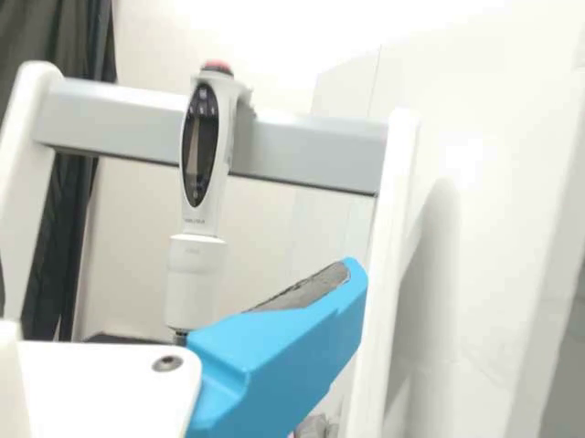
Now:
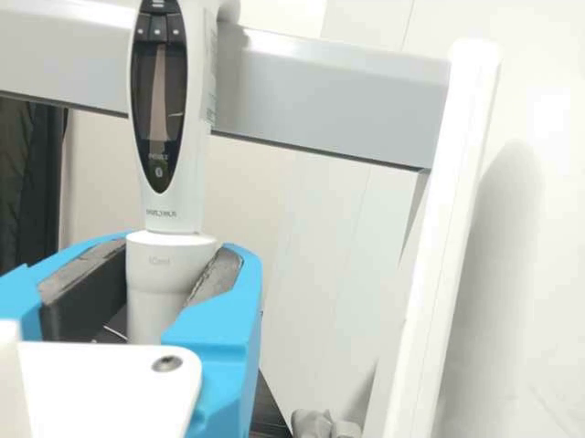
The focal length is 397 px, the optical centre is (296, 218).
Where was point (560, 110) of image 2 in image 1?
[466, 155]
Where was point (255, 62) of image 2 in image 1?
[261, 128]
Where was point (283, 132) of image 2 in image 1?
[280, 171]
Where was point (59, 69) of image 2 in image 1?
[132, 135]
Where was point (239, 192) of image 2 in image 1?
[246, 250]
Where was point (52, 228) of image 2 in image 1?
[71, 288]
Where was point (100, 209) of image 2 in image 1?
[116, 269]
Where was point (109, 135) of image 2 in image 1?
[129, 201]
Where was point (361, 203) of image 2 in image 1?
[345, 236]
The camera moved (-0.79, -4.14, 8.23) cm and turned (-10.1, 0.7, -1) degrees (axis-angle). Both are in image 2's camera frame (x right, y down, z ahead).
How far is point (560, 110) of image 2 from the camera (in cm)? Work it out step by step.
Same point in image 1: (466, 155)
Lens distortion: small
With the camera's turn undone = (466, 155) rotated by (10.1, -0.7, 1) degrees = (469, 84)
Disparity in x = 469 − 560 = -91 px
Pixels from centre = 469 − 296 = 173 px
Depth = (focal length × move right − pixels from centre × move ahead) ÷ disparity = (397 × (-0.79) − 173 × 8.23) ÷ (-91) = (-313.63 − 1423.79) ÷ (-91) = -1737.42 ÷ (-91) = 19.1 cm
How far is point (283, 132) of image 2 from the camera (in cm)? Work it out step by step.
Same point in image 1: (280, 171)
Lens distortion: small
With the camera's turn undone = (280, 171) rotated by (10.1, -0.7, 1) degrees = (276, 97)
Disparity in y = 97 − 132 = -35 px
Pixels from centre = 97 − 218 = -121 px
Depth = (focal length × move down − pixels from centre × move ahead) ÷ disparity = (397 × (-4.14) − (-121) × 8.23) ÷ (-35) = (-1643.58 − (-995.83)) ÷ (-35) = -647.75 ÷ (-35) = 18.5 cm
